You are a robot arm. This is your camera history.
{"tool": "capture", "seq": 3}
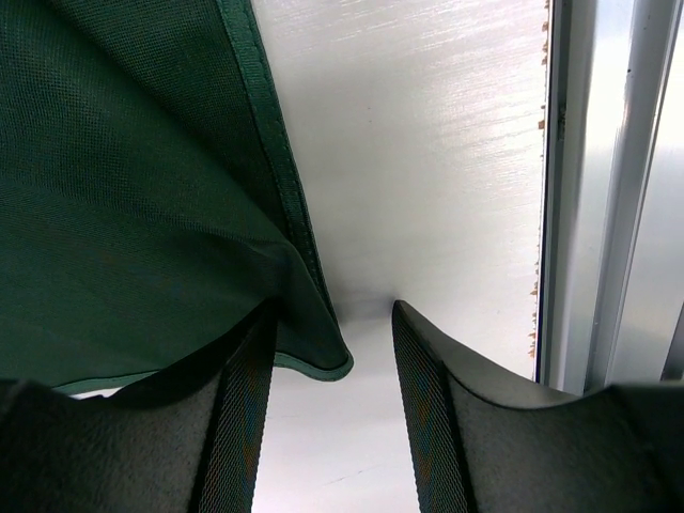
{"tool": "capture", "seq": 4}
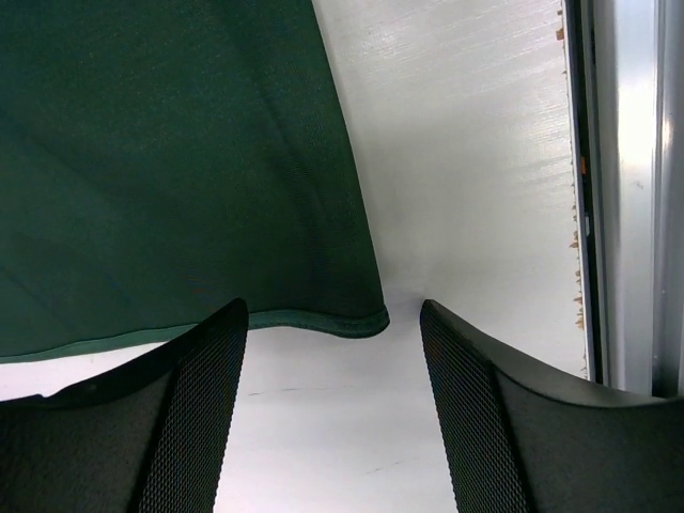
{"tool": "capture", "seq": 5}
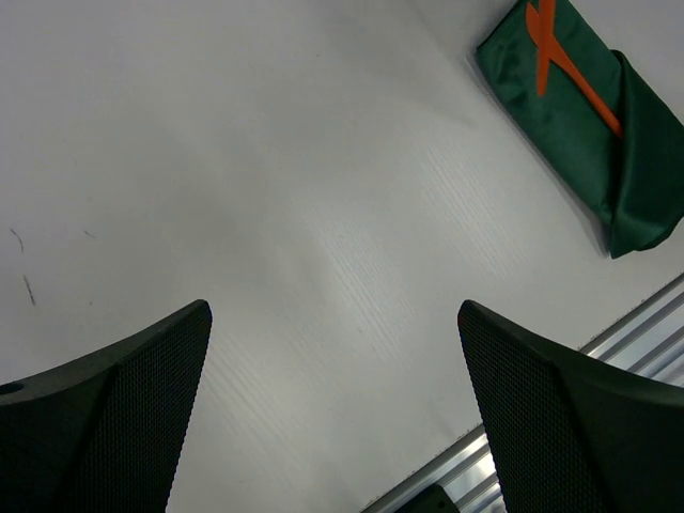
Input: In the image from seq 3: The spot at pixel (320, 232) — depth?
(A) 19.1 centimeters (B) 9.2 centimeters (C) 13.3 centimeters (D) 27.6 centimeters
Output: C
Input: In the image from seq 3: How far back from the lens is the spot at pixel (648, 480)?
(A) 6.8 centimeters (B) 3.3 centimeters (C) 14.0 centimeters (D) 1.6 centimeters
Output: B
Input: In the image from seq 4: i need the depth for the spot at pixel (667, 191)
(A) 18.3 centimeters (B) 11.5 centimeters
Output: B
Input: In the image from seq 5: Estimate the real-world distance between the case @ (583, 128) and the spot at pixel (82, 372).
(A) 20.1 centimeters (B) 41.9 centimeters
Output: B
